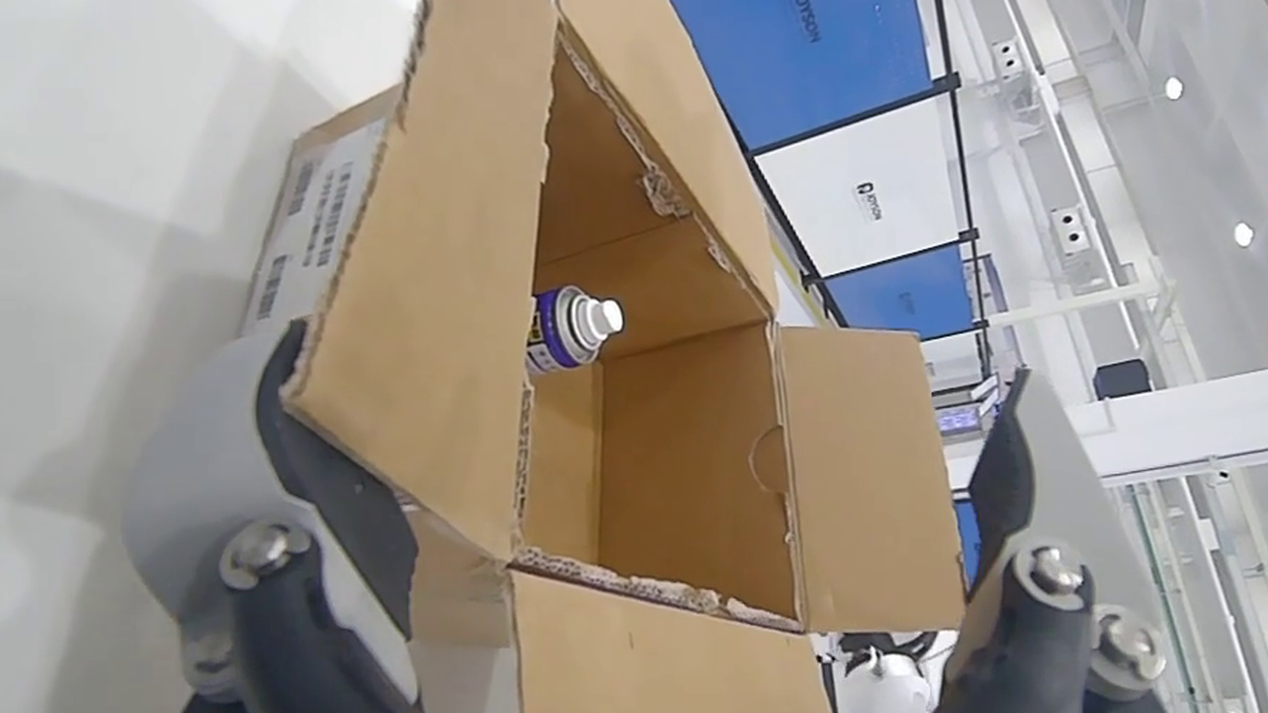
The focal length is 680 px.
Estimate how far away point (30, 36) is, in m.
0.246
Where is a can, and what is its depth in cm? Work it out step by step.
Pixel: (571, 325)
Endpoints: (575, 285), (575, 368)
Size in the image = 368 - 285 = 83 px
Real size ~ 5.0 cm
Distance from the camera = focal length * real size / size in the image = 680 * 5.0 / 83 = 41.0 cm
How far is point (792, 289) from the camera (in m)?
4.096
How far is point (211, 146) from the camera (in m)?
0.309
